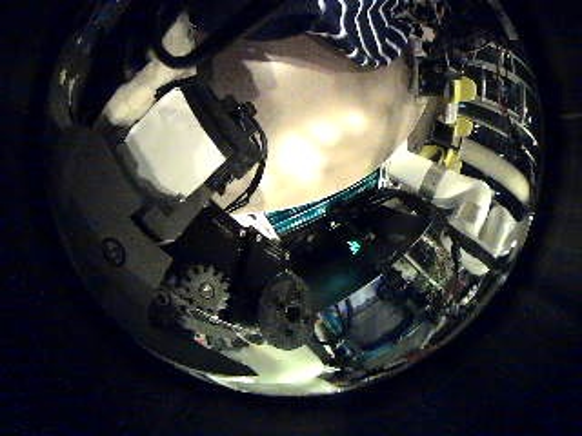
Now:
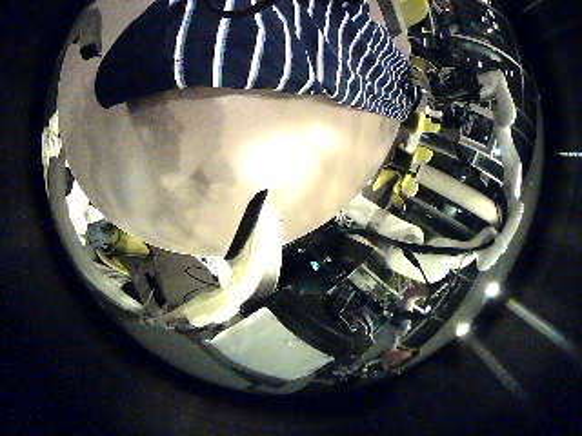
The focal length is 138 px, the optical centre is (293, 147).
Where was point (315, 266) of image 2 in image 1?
[355, 249]
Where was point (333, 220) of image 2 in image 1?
[376, 187]
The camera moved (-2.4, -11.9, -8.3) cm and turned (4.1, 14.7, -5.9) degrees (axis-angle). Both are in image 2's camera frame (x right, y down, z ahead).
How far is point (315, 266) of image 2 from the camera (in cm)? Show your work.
In image 1: (355, 249)
Lens distortion: too large to triangulate
Depth ≈ 37.8 cm
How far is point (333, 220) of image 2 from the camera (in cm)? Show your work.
In image 1: (376, 187)
Lens distortion: too large to triangulate
Depth ≈ 49.5 cm
